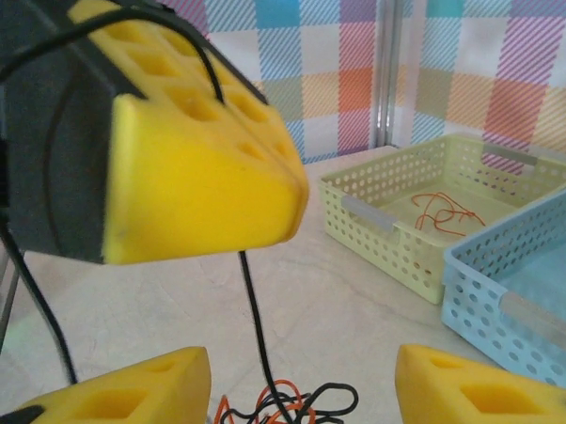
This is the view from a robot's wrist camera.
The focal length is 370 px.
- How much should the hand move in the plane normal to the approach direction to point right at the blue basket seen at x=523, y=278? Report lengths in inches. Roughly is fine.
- 10 in to the right; 6 in down.
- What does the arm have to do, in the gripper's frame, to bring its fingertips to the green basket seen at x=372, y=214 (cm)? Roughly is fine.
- 8 cm to the right; 9 cm down; 29 cm forward.
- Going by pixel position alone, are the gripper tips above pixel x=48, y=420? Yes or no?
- Yes.
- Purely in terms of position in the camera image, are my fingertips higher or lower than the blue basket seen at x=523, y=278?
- Lower.
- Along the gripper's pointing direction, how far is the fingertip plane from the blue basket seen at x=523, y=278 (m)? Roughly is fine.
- 0.27 m.
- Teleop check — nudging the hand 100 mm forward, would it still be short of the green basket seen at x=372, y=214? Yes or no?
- Yes.
